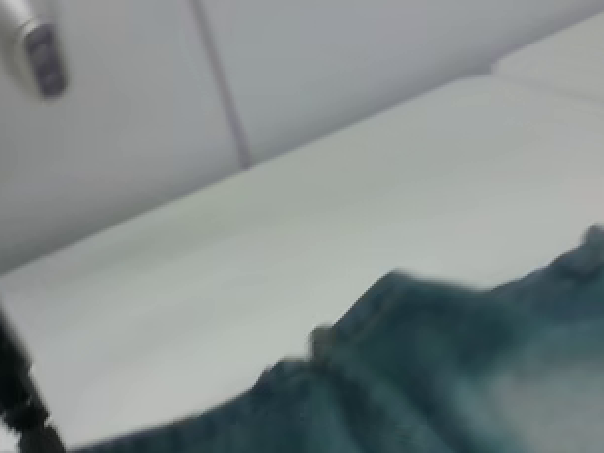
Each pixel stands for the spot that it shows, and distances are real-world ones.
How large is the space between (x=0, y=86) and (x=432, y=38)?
342mm

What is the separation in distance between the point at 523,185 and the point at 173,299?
0.225 meters

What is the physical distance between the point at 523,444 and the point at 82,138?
482mm

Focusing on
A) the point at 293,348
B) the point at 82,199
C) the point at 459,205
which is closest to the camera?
the point at 293,348

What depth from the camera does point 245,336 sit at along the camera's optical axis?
26.61 inches

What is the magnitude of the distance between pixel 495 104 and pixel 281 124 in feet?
0.534

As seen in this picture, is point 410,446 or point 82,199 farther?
point 82,199

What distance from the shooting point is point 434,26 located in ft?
3.184

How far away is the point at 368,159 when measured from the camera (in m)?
0.876

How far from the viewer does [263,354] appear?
2.130ft

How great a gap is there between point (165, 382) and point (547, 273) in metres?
0.210

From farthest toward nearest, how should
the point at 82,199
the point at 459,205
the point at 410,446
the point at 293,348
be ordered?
the point at 82,199 → the point at 459,205 → the point at 293,348 → the point at 410,446

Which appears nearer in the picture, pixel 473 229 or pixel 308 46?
pixel 473 229

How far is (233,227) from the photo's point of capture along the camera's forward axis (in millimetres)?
833

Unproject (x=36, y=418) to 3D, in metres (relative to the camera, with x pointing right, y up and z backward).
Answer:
(-0.122, -0.089, -0.546)

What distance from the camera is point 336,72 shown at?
3.121 ft

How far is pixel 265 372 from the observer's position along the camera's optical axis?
1.978ft

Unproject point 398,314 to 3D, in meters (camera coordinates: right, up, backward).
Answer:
(0.048, -0.044, -0.610)

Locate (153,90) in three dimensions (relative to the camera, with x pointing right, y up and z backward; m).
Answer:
(-0.111, 0.102, -0.899)

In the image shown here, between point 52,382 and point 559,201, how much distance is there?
0.313 meters

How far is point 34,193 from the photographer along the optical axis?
2.907 ft

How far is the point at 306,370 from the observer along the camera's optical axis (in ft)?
1.949

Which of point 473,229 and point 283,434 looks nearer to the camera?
point 283,434
